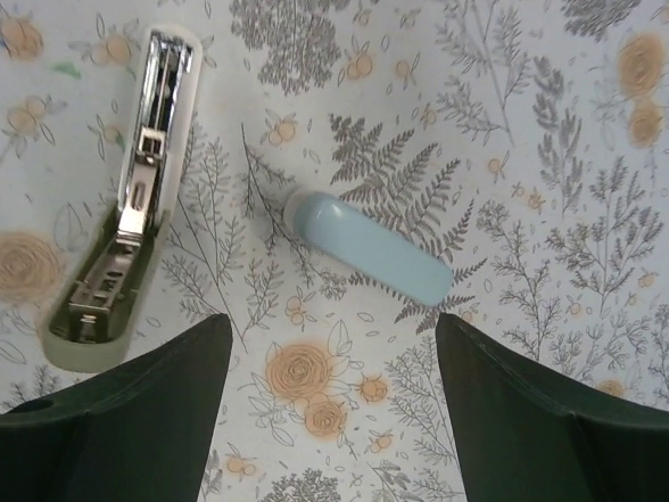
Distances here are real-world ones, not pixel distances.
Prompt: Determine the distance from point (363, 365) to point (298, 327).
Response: ~0.055 m

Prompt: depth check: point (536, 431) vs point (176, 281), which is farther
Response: Point (176, 281) is farther.

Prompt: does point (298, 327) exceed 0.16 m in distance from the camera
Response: yes

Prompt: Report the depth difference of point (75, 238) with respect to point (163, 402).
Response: The gap is 0.154 m.

